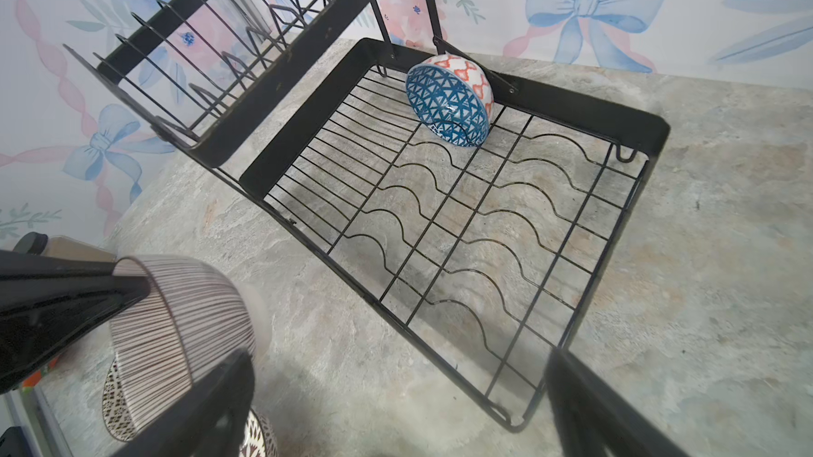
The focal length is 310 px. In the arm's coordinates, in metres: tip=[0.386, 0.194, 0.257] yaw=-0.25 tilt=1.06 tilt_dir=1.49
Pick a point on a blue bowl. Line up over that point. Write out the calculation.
Blue bowl: at (447, 107)
Spot straight below the gripper: (469, 388)
Offset right in the picture ≈ 0.012 m, after correcting for the viewing angle (in raw pixels, the point is left of the landing spot)
Offset up in the picture ≈ 0.284 m
Picture right, in the arm's axes = (cos(yaw), sin(yaw)) = (cos(-0.25), sin(-0.25)) = (0.969, -0.247)
Picture up, in the arm's axes = (-sin(yaw), cos(yaw)) = (0.247, 0.969)
Move = offset right * picture right + offset up * picture up = 0.012 * (0.969, -0.247) + 0.284 * (0.247, 0.969) = (0.082, 0.272) m
Goal = tip + move = (0.386, 0.194) + (0.082, 0.272) = (0.468, 0.466) m
Distance to move = sqrt(0.082^2 + 0.272^2) = 0.284 m
Lined up to begin with (within 0.02 m)? 0.284 >= 0.02, so no
